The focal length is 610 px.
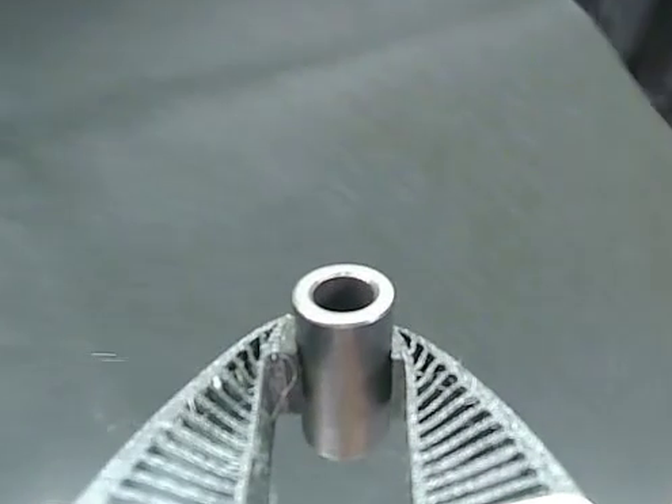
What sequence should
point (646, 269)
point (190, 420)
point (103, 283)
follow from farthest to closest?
1. point (646, 269)
2. point (103, 283)
3. point (190, 420)

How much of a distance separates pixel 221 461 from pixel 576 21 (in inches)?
17.63

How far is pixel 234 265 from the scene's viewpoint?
28.0 cm

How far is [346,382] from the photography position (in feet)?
0.386

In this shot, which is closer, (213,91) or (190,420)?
(190,420)

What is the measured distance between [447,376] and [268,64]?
0.861 feet

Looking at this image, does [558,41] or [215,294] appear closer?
[215,294]

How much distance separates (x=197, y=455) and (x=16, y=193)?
0.684 ft

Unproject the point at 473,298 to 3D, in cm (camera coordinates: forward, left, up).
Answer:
(31.4, -7.0, -2.4)

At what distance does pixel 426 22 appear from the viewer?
1.282 feet

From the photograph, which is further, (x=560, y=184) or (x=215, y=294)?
(x=560, y=184)

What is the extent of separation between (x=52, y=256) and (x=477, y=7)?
1.023 ft

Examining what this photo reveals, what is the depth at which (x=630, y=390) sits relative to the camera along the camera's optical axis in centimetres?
32.3

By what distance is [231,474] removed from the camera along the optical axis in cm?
8.9

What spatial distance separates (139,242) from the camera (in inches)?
10.65

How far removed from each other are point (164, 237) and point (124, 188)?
29mm

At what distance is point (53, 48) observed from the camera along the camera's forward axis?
29.5 cm

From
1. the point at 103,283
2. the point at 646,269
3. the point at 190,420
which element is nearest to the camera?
the point at 190,420

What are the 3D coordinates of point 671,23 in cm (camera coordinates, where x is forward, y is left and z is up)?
(78.6, -43.9, 29.9)

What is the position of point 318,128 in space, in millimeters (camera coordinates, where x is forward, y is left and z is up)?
(328, 9, 66)

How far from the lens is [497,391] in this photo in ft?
0.973

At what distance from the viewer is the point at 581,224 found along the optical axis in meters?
0.360

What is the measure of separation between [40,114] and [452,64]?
0.236 metres
